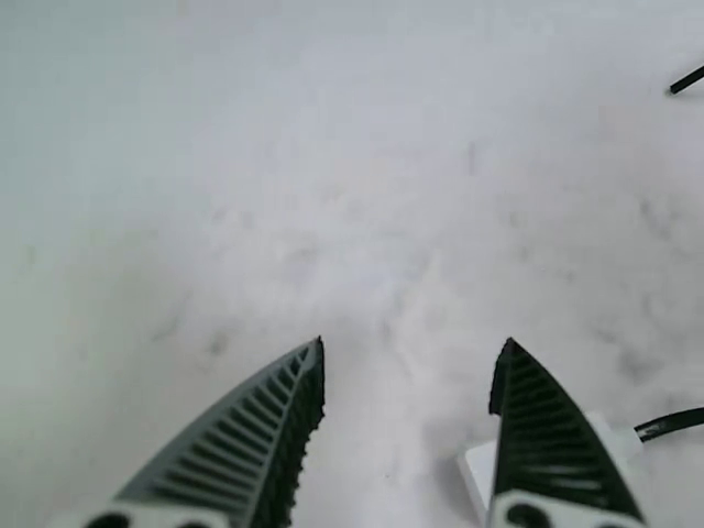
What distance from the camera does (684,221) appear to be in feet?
0.60

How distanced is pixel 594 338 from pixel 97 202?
0.20 m

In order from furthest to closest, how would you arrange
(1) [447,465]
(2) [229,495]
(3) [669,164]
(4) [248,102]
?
(4) [248,102]
(3) [669,164]
(1) [447,465]
(2) [229,495]

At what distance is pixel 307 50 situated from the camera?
230 millimetres

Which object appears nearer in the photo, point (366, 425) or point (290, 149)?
point (366, 425)

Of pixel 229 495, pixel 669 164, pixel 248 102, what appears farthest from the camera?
pixel 248 102

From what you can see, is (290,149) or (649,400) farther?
(290,149)

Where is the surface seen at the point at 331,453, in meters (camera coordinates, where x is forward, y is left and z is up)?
(0.167, 0.003, -0.065)

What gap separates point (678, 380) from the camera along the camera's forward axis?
0.538 ft

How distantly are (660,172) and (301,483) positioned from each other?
17.2cm

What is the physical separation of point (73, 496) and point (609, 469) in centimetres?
16.9

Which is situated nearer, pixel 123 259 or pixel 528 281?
pixel 528 281

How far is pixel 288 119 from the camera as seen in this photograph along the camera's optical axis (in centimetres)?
21.8

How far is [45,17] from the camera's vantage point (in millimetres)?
261

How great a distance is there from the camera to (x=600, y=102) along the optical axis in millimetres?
201

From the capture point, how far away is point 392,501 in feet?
0.53

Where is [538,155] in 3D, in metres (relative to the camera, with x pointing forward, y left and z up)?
(0.197, -0.078, 0.040)

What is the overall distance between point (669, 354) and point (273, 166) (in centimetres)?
16.1

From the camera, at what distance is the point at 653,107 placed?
0.649 ft

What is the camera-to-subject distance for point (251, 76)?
0.752 ft

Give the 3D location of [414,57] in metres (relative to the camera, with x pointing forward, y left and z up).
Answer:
(0.221, -0.032, 0.088)

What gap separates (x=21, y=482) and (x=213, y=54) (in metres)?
0.19

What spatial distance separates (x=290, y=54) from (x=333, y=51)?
2.0 centimetres
